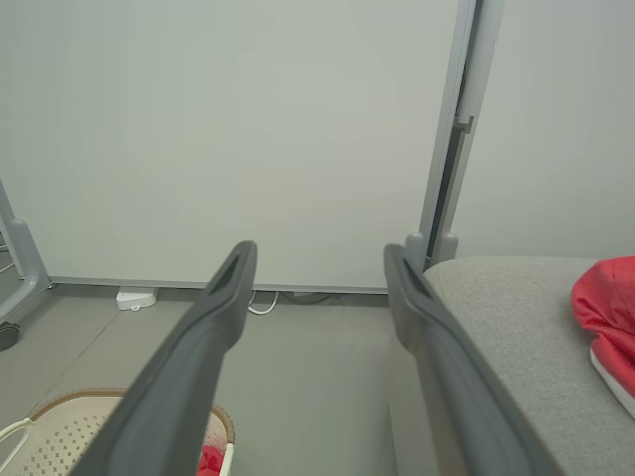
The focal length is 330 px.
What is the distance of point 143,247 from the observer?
793 mm

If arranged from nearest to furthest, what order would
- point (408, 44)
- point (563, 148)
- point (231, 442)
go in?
point (231, 442) → point (408, 44) → point (563, 148)

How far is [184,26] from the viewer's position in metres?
0.572

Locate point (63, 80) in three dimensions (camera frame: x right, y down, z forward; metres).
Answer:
(-0.500, -0.310, 0.619)

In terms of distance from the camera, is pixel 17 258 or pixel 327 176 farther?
pixel 17 258

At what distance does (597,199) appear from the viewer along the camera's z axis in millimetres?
693

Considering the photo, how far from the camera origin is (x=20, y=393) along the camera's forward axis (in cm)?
63.0

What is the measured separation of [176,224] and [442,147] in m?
0.614

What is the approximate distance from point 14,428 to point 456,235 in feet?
2.751

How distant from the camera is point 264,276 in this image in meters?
0.816

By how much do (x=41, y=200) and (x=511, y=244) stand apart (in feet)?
3.646

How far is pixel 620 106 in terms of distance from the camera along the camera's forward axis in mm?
600

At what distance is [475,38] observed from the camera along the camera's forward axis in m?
0.571

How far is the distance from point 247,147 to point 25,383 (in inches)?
26.33

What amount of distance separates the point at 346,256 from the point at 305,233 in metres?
0.115

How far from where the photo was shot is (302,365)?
0.710 m

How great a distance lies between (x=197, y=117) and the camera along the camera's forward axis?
0.646 m

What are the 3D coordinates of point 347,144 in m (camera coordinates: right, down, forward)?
(0.061, -0.193, 0.662)

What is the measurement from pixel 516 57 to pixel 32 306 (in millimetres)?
1281

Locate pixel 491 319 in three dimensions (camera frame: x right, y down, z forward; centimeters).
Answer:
(18.4, 8.6, 33.6)

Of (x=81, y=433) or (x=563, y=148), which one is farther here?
(x=563, y=148)

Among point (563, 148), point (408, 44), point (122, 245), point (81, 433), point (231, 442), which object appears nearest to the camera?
point (231, 442)

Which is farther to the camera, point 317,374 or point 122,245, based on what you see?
point 122,245
